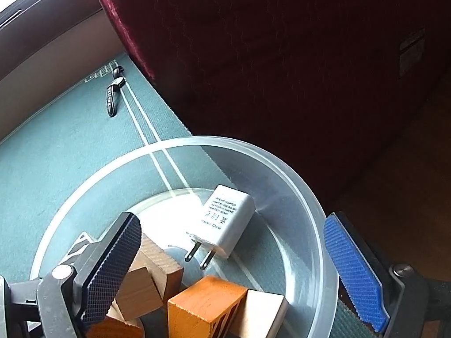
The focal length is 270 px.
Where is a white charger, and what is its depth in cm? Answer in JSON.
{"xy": [219, 225], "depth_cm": 16.3}
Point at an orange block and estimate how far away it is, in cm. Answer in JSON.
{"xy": [201, 313], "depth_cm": 11.9}
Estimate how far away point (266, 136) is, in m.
0.61
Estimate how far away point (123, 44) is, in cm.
56.2
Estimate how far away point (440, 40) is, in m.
0.95
